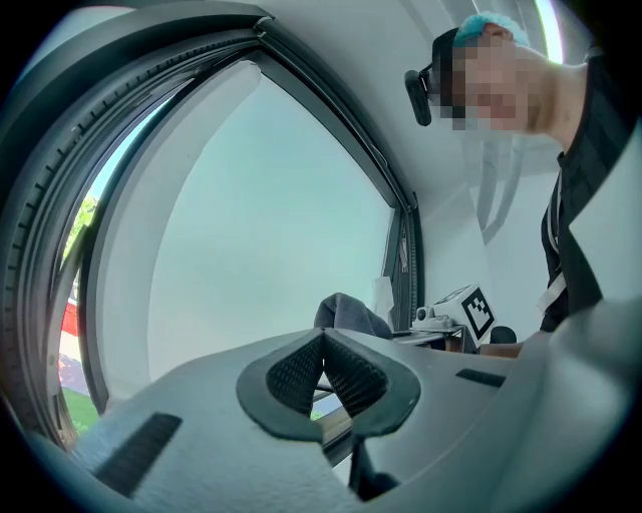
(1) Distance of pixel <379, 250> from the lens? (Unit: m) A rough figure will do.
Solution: 0.59 metres, roughly.
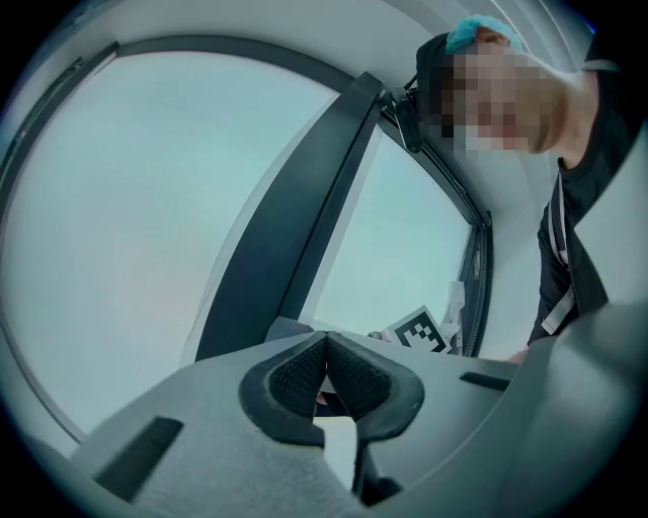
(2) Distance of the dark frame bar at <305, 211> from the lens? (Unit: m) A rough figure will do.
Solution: 0.21 metres, roughly.
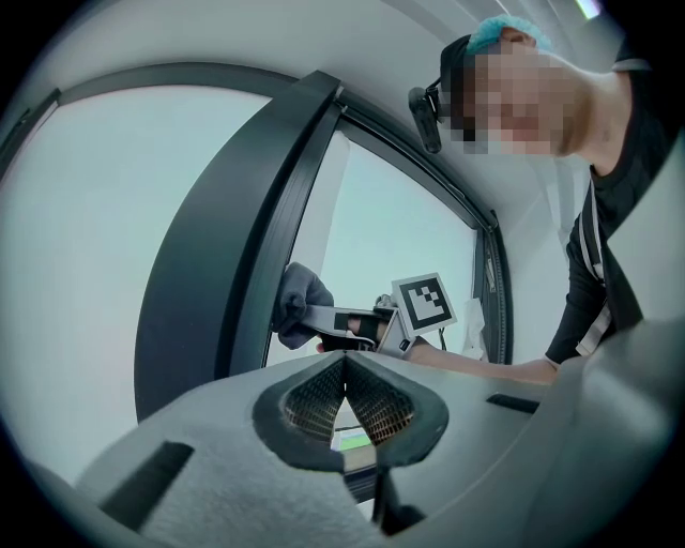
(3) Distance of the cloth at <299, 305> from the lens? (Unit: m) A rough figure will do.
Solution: 0.18 metres, roughly.
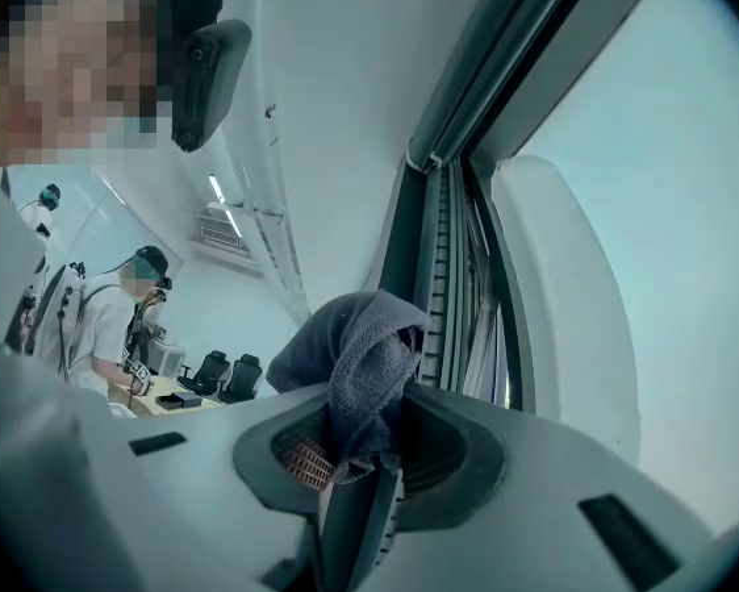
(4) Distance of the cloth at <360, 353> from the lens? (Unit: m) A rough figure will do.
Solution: 0.09 metres, roughly.
